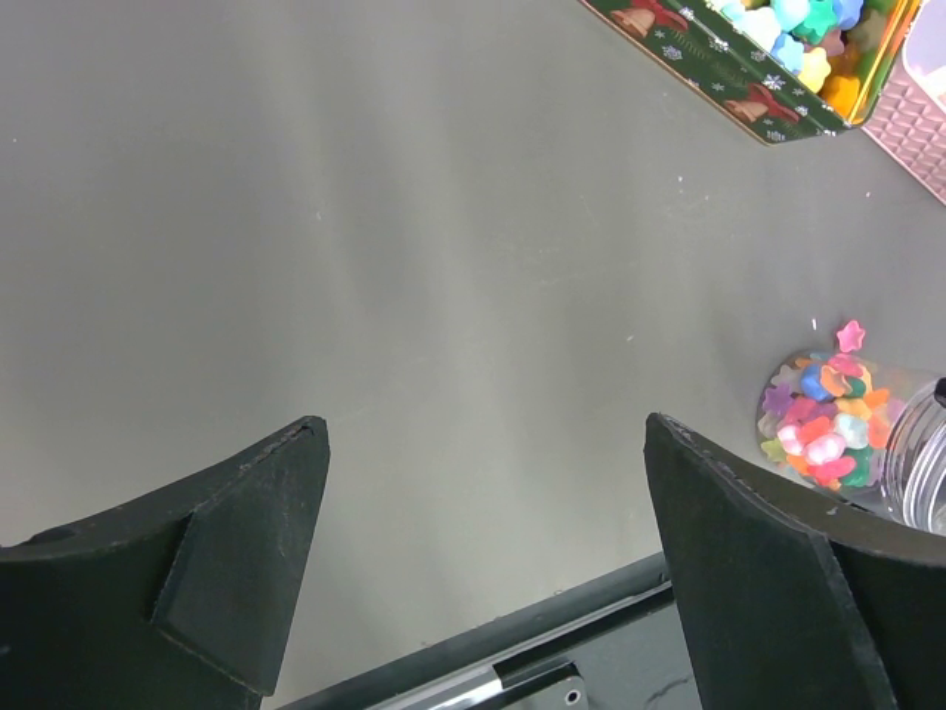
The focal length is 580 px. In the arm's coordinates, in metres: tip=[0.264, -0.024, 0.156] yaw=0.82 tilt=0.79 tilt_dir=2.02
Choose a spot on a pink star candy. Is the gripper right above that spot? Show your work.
Pink star candy: pixel (852, 333)
Going straight down, the gripper lands at: (388, 356)
Offset right in the image ≈ 0.315 m
Offset up in the image ≈ -0.002 m
Image right, in the arm's axes = (cos(yaw), sin(yaw)) = (cos(0.82), sin(0.82)) = (0.682, 0.731)
Image up, in the arm's axes = (-sin(yaw), cos(yaw)) = (-0.731, 0.682)
Move = offset right * image right + offset up * image up = 0.315 * (0.682, 0.731) + (-0.002) * (-0.731, 0.682) = (0.216, 0.229) m
Target = tip + move = (0.264, -0.024) + (0.216, 0.229) = (0.480, 0.205) m
Distance to move = sqrt(0.216^2 + 0.229^2) = 0.315 m
Lined up (within 0.02 m)? 0.315 >= 0.02, so no
